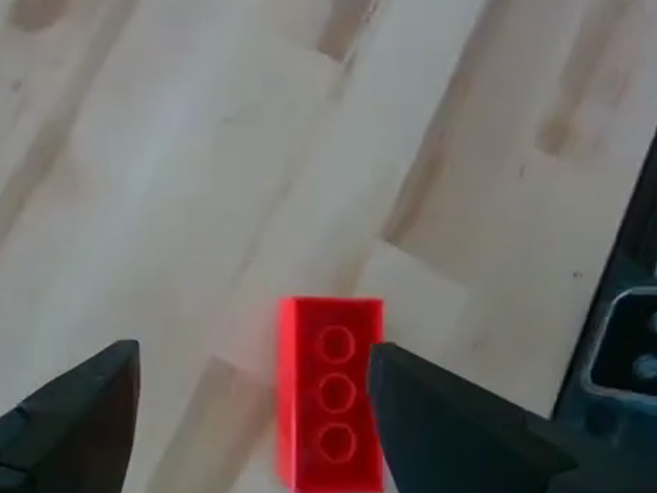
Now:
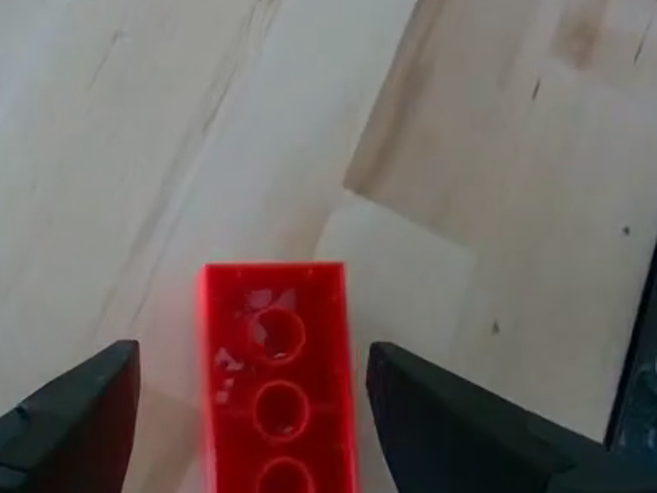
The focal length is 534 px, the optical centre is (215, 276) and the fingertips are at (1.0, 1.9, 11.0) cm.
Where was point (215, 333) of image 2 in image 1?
[301, 345]
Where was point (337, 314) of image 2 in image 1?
[376, 332]
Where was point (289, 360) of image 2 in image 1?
[344, 361]
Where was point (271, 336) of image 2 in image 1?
[332, 345]
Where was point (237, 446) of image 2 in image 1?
[307, 415]
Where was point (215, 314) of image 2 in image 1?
[296, 330]
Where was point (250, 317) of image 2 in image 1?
[319, 333]
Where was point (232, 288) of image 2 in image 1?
[308, 314]
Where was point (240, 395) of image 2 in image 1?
[310, 383]
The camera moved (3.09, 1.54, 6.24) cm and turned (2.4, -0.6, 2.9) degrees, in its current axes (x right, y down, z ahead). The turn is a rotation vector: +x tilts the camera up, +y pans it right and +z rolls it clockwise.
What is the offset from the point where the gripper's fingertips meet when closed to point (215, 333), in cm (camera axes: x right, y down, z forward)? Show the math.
In image 1: (301, 345)
Lens distortion: small
With the camera's turn undone = (301, 345) rotated by (-2.4, 0.6, -2.9) degrees = (311, 363)
Parallax in x = 311 − 215 = 96 px
Pixels from centre = 311 − 215 = 96 px
Depth = (focal length × move right − pixels from centre × move ahead) / parallax = (534 × 3.09 − 96 × 6.24) / 96 = (1650.06 − 599.04) / 96 = 1051.02 / 96 = 10.9 cm
Right of the camera = (x − centre x) × depth / focal length = (215 − 215) × 10.9 / 534 = 0.0 cm
Down from the camera = (y − centre y) × depth / focal length = (333 − 276) × 10.9 / 534 = 1.2 cm
Offset = (right, down, depth) − fingertips = (0.0, 1.2, 10.9) − (1.0, 1.9, 11.0) = (-1.0, -0.7, -0.1) cm
Between the fingers? yes
